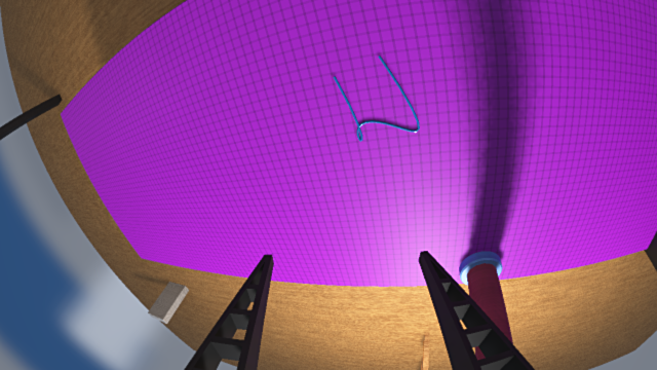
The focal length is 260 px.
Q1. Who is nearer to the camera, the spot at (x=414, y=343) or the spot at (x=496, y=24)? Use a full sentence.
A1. From the camera's viewpoint, the closer of the spot at (x=414, y=343) and the spot at (x=496, y=24) is the spot at (x=496, y=24).

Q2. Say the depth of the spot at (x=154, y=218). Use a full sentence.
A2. The z-distance from the camera to the spot at (x=154, y=218) is 0.638 meters.

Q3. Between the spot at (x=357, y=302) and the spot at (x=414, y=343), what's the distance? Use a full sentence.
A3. The actual distance between the spot at (x=357, y=302) and the spot at (x=414, y=343) is close to 0.802 meters.

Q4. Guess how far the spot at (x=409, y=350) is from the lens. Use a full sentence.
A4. The spot at (x=409, y=350) lies at roughly 2.008 meters from the camera.

